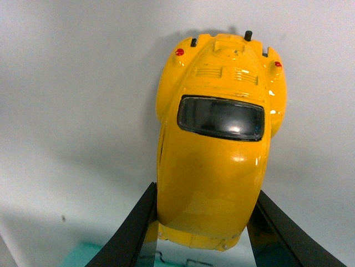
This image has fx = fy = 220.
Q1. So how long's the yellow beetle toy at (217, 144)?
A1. 83 millimetres.

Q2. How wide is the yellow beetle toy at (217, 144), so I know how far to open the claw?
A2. 36 millimetres.

